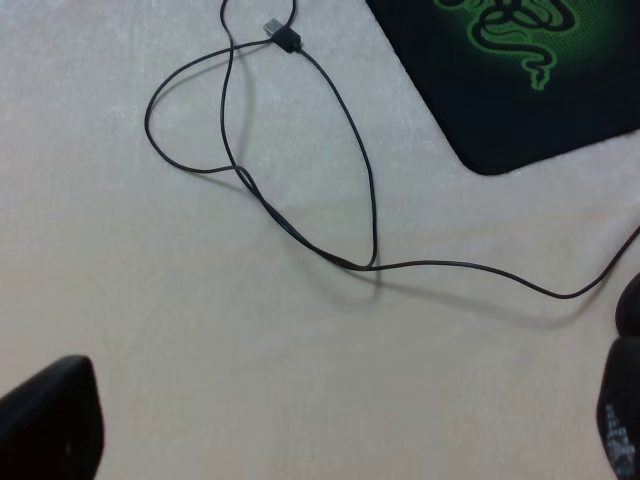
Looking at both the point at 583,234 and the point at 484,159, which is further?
the point at 484,159

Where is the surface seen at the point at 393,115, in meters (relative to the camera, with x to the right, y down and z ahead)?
(0.049, -0.092, 0.436)

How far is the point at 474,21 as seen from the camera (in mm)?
481

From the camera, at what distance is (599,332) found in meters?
0.355

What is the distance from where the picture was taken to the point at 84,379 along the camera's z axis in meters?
0.116

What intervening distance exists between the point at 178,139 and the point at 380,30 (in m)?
0.182

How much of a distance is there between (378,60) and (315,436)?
282mm

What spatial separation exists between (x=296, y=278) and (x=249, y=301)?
0.104 feet

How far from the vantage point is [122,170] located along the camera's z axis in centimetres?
41.0

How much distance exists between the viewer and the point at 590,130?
0.428 metres

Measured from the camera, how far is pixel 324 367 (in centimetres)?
34.3

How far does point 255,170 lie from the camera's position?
410mm

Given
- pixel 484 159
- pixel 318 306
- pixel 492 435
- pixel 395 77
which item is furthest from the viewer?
pixel 395 77

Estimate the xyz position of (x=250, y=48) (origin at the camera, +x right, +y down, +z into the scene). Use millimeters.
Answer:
(-57, -150, 468)

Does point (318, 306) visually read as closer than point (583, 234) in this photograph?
Yes

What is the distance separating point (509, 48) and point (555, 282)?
0.198 meters

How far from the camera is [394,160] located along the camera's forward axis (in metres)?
0.416
